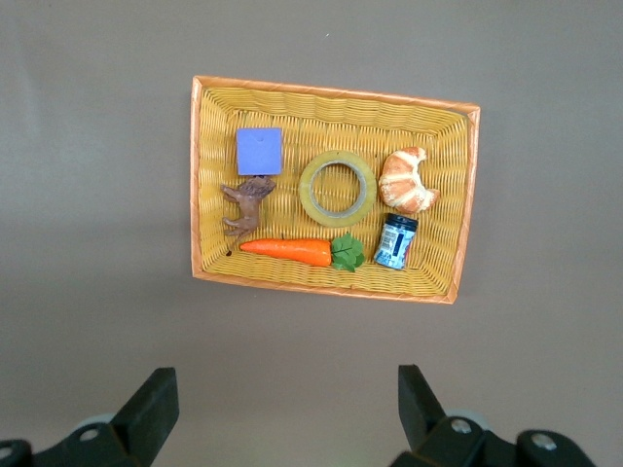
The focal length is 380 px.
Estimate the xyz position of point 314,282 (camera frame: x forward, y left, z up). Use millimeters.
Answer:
(555, -2, -70)

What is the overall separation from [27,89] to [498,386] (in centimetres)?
89.1

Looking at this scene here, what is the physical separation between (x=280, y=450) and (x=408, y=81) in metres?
0.65

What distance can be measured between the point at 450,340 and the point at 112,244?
574 millimetres

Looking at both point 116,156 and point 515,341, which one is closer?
point 116,156

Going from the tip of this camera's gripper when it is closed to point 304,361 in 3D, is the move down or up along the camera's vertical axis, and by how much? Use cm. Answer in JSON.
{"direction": "down", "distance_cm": 15.2}

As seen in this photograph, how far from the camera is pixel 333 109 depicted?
0.53m

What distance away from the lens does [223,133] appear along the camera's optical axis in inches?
21.98

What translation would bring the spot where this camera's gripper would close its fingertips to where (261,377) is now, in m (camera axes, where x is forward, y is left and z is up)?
(0.471, 0.078, -0.180)

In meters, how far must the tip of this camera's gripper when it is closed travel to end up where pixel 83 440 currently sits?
0.08

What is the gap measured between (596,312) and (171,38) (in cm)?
79.8

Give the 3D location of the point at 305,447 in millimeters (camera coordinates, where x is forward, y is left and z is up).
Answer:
(654, 15, -371)

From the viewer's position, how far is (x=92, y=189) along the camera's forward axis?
1.934 feet

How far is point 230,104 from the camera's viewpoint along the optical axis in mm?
540

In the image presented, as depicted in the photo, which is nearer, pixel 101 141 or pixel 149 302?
pixel 101 141

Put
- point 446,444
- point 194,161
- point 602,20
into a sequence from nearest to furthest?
point 446,444
point 194,161
point 602,20

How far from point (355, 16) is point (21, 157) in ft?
1.82

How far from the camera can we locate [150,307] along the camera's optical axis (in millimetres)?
618

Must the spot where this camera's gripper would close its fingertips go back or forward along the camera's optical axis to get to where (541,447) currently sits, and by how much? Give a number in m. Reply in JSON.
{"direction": "back", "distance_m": 0.071}

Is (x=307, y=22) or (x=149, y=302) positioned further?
(x=149, y=302)

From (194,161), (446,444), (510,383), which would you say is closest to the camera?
(446,444)

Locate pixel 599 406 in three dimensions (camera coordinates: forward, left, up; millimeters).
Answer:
(641, -490, -294)

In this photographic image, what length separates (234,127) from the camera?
0.56 m

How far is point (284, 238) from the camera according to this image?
0.59 metres

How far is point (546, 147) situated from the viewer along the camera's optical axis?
0.57 meters

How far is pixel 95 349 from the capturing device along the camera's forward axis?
630mm

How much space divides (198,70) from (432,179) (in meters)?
0.39
